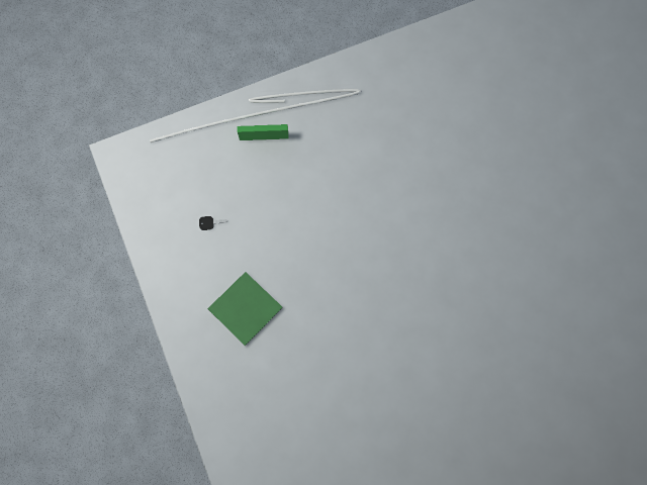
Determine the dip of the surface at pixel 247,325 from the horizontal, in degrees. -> 0 deg
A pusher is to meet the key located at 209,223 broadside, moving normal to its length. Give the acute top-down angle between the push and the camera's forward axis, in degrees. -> 6 deg
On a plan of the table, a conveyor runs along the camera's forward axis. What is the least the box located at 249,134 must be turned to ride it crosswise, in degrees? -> 3 deg
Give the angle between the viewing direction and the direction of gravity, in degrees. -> 18 deg
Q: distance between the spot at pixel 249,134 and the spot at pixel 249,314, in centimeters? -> 36.0 cm
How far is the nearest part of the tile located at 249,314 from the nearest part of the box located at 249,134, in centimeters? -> 27.7 cm
